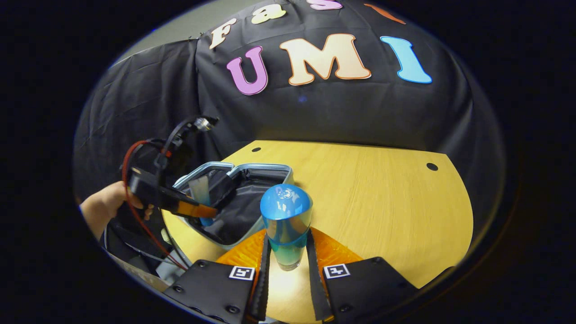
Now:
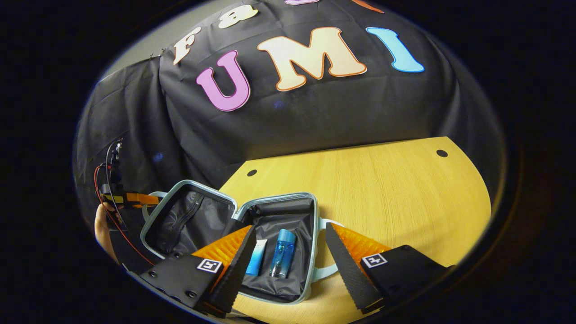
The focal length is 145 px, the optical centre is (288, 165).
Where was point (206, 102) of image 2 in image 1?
[231, 84]
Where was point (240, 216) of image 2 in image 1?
[232, 173]
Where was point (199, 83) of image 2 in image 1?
[228, 69]
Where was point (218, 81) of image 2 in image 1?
[243, 69]
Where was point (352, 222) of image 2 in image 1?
[313, 199]
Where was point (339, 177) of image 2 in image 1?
[321, 164]
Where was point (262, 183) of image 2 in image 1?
[260, 158]
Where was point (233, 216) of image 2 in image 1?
[227, 173]
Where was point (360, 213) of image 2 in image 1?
[324, 194]
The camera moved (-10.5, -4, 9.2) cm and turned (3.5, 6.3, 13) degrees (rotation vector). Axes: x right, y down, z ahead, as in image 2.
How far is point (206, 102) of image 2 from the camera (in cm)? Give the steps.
In image 1: (231, 84)
Lens distortion: too large to triangulate
Depth by eye ≈ 57.0 cm
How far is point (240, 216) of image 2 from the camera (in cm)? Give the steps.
In image 1: (232, 173)
Lens distortion: too large to triangulate
Depth by eye ≈ 34.7 cm
